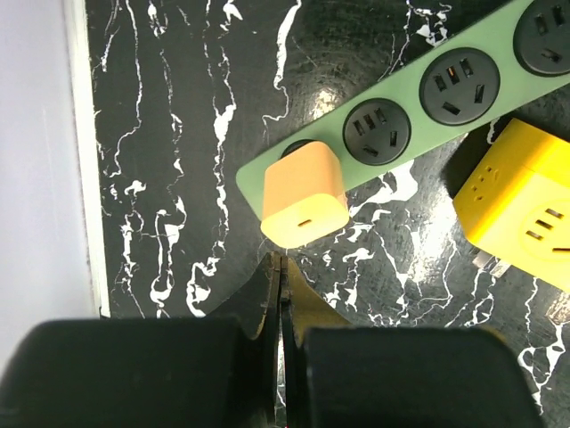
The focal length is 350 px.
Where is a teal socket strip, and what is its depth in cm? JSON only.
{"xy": [490, 36], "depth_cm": 15.9}
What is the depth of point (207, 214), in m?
0.28
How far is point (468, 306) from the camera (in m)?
0.25
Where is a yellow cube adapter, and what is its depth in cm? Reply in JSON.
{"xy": [511, 204], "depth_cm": 15.7}
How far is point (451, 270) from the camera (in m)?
0.24
